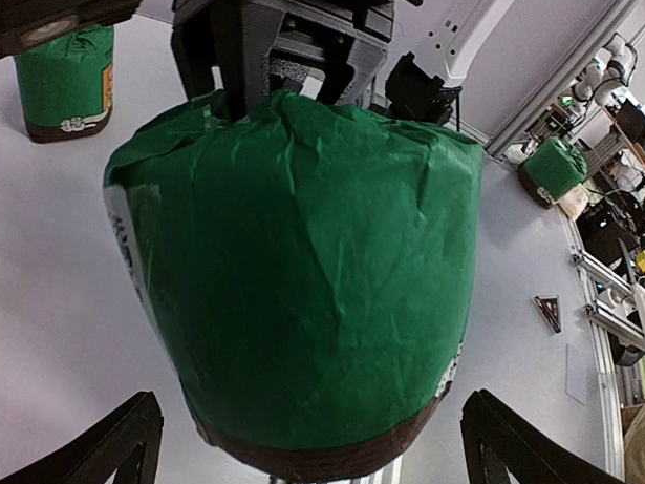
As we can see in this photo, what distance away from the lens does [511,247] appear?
523mm

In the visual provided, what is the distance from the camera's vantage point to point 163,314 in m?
0.082

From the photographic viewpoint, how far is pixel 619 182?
2.587m

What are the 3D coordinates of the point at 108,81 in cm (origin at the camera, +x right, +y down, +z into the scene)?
(-22.7, -17.0, 30.6)

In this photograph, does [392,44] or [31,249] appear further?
[392,44]

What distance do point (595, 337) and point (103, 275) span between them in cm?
75.3

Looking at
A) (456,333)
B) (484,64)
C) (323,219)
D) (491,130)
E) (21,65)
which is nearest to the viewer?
(323,219)

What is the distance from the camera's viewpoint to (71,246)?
0.881ft

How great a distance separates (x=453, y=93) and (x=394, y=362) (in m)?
0.391

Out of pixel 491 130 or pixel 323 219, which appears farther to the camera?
pixel 491 130

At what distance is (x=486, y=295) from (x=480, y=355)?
0.090m

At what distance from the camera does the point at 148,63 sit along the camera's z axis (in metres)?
0.432

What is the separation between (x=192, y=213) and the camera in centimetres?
6.8

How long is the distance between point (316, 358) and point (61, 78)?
352 mm

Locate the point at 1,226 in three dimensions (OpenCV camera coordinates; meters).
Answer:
(-0.302, -0.013, 0.241)

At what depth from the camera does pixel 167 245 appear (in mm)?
72

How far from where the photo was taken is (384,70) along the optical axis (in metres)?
0.587

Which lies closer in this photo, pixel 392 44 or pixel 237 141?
pixel 237 141

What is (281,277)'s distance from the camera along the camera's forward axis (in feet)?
0.224

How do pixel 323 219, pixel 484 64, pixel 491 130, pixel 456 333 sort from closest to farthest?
pixel 323 219, pixel 456 333, pixel 484 64, pixel 491 130

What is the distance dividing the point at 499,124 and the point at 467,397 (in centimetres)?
54.0

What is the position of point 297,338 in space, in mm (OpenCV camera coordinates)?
(-5, 20, 72)
